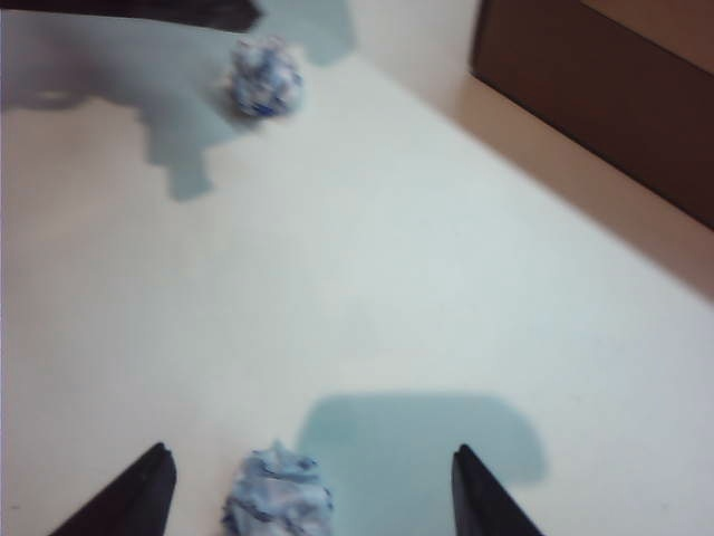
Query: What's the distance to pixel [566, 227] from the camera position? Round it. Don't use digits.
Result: Twenty-one centimetres.
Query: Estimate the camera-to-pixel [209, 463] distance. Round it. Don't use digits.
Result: Eighteen centimetres.
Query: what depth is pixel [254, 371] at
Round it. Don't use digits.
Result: Twenty centimetres.
